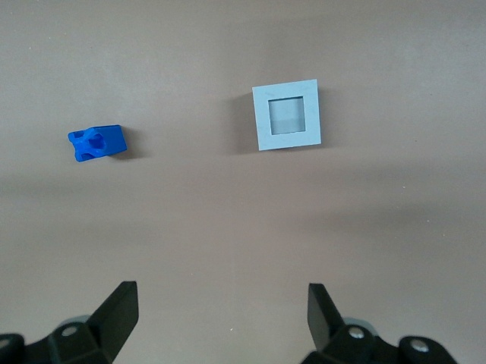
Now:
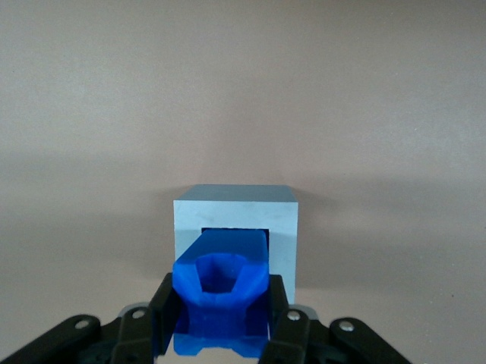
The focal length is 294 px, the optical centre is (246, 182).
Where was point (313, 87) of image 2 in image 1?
[316, 21]
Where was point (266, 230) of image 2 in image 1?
[301, 97]
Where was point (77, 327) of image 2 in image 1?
on the gripper
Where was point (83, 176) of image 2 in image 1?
[186, 96]
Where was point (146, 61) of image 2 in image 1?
[217, 20]
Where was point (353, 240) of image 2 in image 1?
[351, 113]
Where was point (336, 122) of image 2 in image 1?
[332, 41]
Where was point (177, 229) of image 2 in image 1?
[255, 102]
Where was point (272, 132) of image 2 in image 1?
[296, 52]
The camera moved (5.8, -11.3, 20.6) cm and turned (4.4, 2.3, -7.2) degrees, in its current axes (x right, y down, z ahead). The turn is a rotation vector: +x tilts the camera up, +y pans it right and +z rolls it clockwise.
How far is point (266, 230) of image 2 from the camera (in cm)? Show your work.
Same point in image 1: (301, 97)
Lens distortion: small
Corrected for the turn = (301, 97) rotated by (-4.4, -2.3, 7.2) degrees = (297, 128)
Parallax in y = 128 - 230 = -102 px
Pixels from centre = 128 - 182 = -54 px
Depth = (focal length · move down - pixels from centre · move ahead) / parallax = (294 · (-11.3) - (-54) · 20.6) / (-102) = (-3322.2 - (-1112.4)) / (-102) = -2209.8 / (-102) = 21.7 cm
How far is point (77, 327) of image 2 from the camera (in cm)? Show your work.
Same point in image 1: it moves with the camera, so can't triangulate
Depth by eye ≈ 9.6 cm
